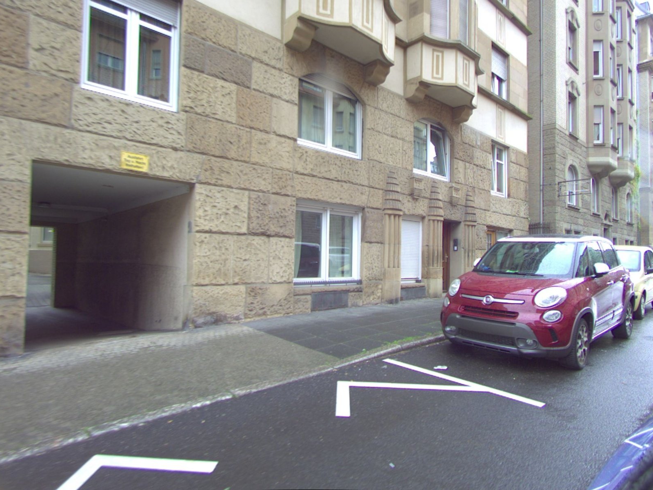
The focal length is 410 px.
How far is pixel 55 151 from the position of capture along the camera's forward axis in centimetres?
517

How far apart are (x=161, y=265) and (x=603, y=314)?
7.13m

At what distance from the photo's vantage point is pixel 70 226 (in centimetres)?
1325

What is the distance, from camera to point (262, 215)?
7.36 metres

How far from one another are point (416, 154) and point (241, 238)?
649 cm

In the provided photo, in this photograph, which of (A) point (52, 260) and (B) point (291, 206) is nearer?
(B) point (291, 206)

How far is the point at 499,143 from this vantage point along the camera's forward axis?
14.3 meters

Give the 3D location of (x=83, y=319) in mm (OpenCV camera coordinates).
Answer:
(-6172, 1808, 10081)

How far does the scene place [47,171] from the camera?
5.95 m

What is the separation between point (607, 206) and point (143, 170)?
24556mm

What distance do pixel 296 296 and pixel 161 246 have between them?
2.74m

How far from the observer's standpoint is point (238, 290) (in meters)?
7.01

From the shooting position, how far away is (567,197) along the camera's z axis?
59.8 ft

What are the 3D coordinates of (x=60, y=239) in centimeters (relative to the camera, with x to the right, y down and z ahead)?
(-877, -19, 1304)

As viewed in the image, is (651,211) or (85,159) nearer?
(85,159)

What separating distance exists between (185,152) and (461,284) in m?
4.60

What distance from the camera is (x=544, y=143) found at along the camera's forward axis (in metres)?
18.0

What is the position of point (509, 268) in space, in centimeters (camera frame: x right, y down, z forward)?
(260, 33, 588)

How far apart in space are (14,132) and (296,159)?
14.6ft

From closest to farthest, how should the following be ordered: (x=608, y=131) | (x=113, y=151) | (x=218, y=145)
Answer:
(x=113, y=151)
(x=218, y=145)
(x=608, y=131)

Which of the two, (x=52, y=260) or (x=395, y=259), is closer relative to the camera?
(x=395, y=259)

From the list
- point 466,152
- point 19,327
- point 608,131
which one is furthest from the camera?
point 608,131

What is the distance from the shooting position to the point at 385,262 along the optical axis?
381 inches
